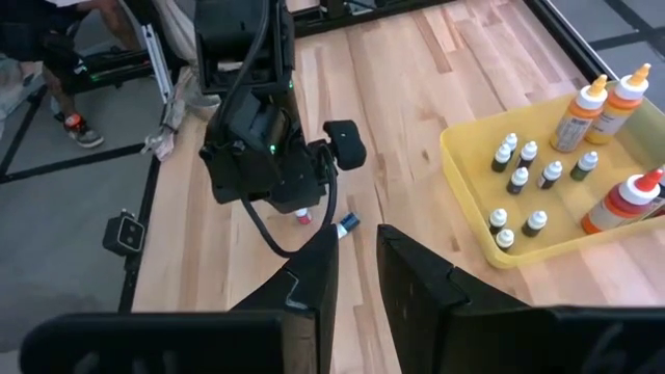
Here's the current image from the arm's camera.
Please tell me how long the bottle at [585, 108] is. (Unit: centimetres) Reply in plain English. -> It's 10.6cm long.
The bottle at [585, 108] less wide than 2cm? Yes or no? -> No
